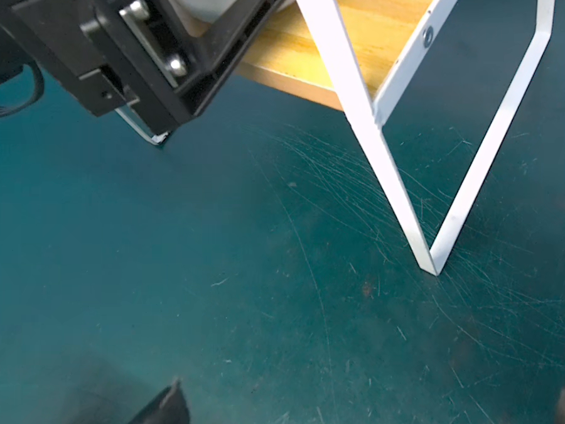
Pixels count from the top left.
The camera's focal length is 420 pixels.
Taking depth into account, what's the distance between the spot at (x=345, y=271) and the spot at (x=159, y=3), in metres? ~0.199 m
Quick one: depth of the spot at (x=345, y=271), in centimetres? ~29.0 cm
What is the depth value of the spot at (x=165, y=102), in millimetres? ~152 mm
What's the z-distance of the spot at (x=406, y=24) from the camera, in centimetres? ~14.6 cm
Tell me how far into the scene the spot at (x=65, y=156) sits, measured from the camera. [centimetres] ~47.8 cm
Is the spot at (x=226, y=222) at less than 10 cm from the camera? no
